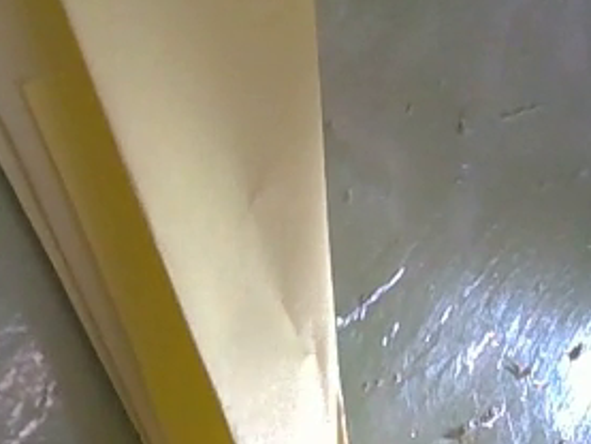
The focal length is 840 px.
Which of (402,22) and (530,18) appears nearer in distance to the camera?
(402,22)

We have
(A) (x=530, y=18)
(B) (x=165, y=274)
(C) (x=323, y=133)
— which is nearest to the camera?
(B) (x=165, y=274)

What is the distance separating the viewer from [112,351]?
0.08 meters

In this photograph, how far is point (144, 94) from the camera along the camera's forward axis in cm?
7.7

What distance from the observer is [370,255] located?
108 millimetres

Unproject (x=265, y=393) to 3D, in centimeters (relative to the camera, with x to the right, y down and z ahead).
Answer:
(-0.3, 1.8, 8.5)

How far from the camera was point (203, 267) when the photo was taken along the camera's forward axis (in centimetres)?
8.1

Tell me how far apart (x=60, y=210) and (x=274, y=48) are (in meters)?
0.03

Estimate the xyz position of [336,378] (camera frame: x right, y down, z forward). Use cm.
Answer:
(0.5, 1.8, 9.6)

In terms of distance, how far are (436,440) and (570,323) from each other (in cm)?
4.4

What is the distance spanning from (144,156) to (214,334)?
0.02 metres

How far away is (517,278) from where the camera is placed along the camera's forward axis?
5.33 inches

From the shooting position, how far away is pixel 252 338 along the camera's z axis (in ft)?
0.28

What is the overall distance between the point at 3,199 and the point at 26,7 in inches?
0.63

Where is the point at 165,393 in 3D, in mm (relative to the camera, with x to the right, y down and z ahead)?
(-13, 17, 80)

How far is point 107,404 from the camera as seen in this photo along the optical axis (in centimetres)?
7.9

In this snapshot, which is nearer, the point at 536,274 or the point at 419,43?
the point at 419,43

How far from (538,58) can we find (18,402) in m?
0.10

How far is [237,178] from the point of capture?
0.09 m

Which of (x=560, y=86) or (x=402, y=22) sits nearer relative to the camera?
(x=402, y=22)

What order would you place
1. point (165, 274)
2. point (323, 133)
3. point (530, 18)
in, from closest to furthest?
point (165, 274)
point (323, 133)
point (530, 18)

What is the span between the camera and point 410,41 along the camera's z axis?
11.3cm
